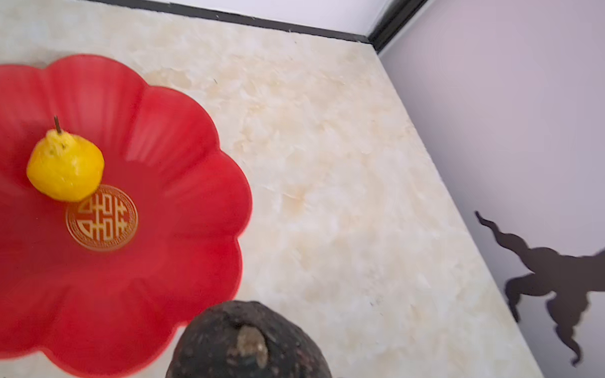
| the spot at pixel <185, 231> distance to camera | 30.7 cm |
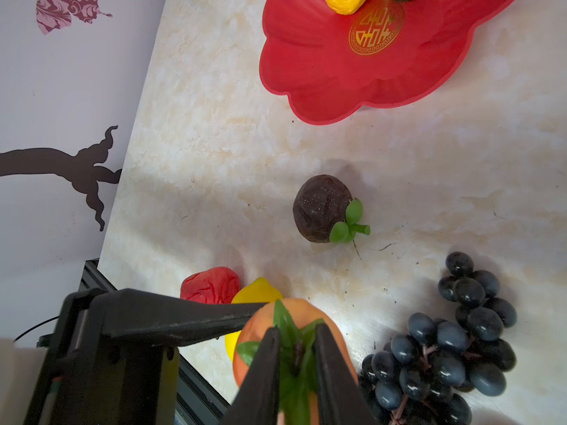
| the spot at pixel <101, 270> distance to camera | 57.9 cm |
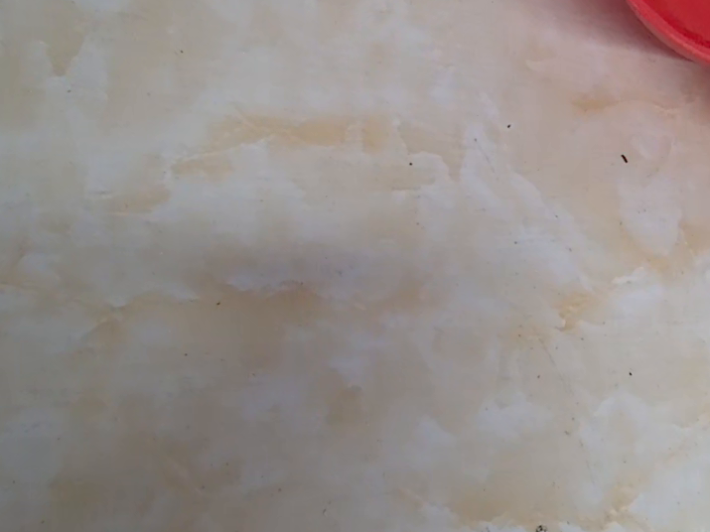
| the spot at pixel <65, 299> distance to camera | 19.8 cm |
